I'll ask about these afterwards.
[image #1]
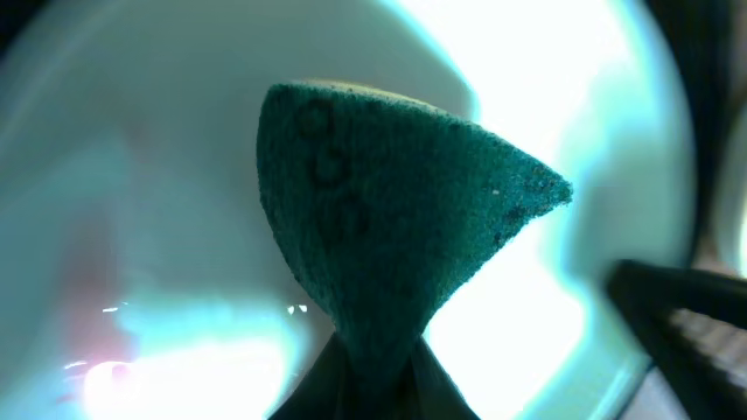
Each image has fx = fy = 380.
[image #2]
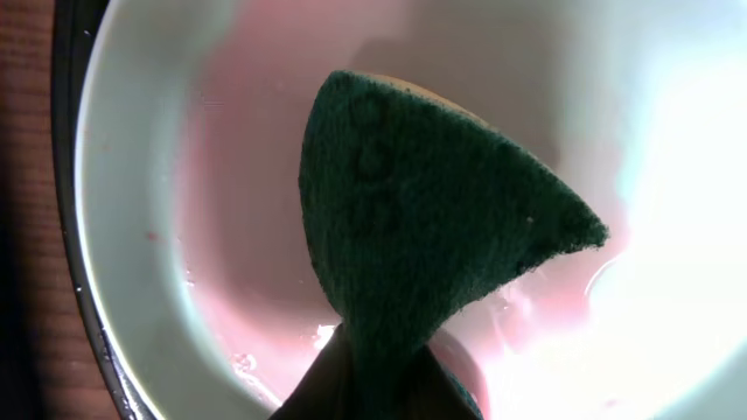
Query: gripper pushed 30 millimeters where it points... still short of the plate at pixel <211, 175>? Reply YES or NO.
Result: NO
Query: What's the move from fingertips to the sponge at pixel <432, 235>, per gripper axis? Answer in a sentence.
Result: The fingertips will meet the sponge at pixel <432, 235> after a gripper-frame move of 11 millimeters to the right, 39 millimeters up and 13 millimeters back.
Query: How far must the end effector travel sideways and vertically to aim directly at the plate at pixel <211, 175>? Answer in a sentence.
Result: The horizontal and vertical correction to target the plate at pixel <211, 175> is 39 millimeters to the left and 40 millimeters up.
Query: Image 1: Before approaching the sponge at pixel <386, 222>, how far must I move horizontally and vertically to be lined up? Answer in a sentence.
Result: Aiming the tool tip at the sponge at pixel <386, 222> without moving forward requires 3 millimeters to the right and 40 millimeters up.
